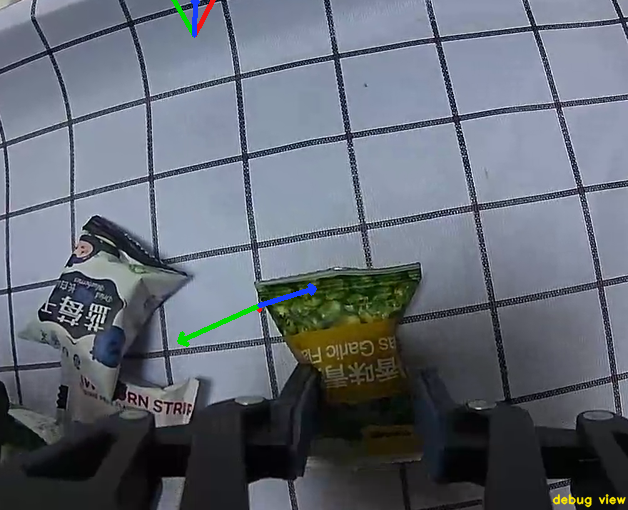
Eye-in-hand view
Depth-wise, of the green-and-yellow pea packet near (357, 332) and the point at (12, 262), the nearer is the green-and-yellow pea packet near (357, 332).
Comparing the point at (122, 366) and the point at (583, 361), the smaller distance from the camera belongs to the point at (583, 361).
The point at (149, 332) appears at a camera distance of 20.4 centimetres.
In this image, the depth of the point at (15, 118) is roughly 22.4 centimetres.
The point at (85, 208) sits 21.8 centimetres from the camera.
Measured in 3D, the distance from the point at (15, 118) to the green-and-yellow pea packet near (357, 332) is 19.7 centimetres.
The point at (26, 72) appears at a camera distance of 21.1 centimetres.
